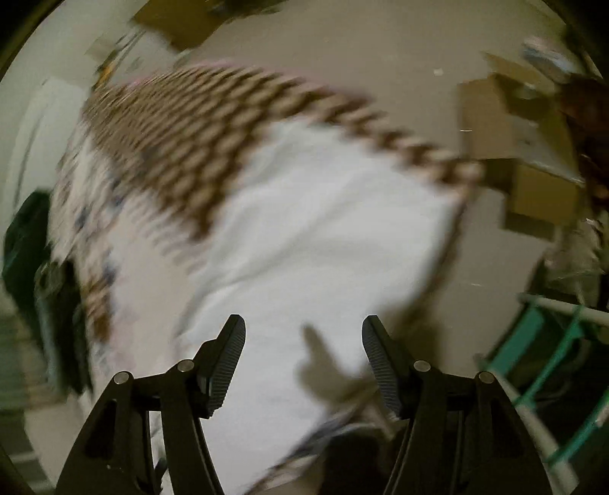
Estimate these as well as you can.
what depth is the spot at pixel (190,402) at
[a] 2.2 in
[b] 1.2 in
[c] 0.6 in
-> a
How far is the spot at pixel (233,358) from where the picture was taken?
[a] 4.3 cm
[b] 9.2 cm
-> b
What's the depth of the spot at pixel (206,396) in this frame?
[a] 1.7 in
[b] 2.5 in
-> b
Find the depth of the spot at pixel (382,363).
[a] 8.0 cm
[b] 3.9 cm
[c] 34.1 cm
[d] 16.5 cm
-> a
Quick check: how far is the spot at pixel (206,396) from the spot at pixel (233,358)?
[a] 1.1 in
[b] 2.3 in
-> a
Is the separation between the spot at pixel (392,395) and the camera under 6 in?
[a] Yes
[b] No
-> a
